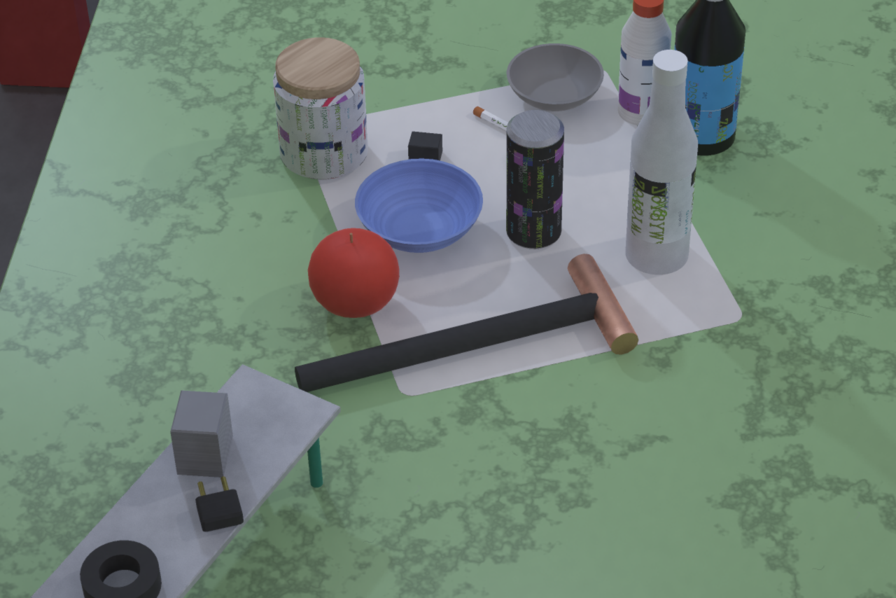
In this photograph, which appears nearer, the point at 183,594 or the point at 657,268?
the point at 183,594

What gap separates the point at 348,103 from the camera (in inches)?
81.65

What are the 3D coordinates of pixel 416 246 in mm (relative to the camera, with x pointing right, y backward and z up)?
(-29, -2013, 49)

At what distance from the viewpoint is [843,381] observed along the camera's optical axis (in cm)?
192.7

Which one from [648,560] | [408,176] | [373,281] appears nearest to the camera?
[648,560]

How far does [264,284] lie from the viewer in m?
2.029

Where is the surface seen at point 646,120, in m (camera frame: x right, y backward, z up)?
(0.177, -1.929, 0.159)

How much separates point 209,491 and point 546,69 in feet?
2.279

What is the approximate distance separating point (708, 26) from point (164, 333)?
58.9 cm

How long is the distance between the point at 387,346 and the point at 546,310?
0.491 ft

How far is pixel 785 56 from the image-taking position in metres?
2.262

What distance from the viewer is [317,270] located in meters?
1.954

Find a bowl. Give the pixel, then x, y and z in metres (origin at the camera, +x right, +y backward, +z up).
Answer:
[419, 204], at (-0.028, -2.099, 0.092)

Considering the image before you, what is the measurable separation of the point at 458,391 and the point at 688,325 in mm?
226

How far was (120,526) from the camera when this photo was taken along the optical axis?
172.5 centimetres

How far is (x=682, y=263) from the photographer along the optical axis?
2033 millimetres

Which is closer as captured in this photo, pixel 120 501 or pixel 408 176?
pixel 120 501

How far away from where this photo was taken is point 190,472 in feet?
5.765
